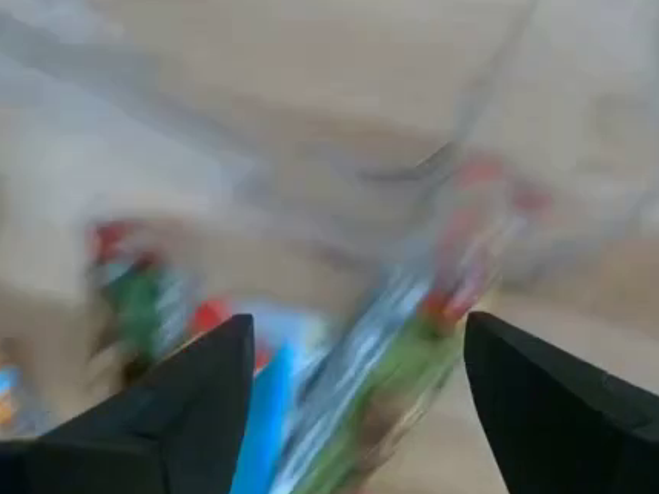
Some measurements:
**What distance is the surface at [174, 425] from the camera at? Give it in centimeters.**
~6.1 cm

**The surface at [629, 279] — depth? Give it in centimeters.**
~17.0 cm

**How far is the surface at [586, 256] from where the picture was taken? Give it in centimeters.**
~17.0 cm

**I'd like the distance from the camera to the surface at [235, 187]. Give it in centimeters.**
~17.2 cm

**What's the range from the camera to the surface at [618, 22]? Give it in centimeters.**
~15.9 cm

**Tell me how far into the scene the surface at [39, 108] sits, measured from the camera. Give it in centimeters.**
~17.2 cm

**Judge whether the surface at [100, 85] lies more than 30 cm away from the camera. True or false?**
false

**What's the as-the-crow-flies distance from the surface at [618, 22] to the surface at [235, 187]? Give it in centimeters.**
~13.4 cm

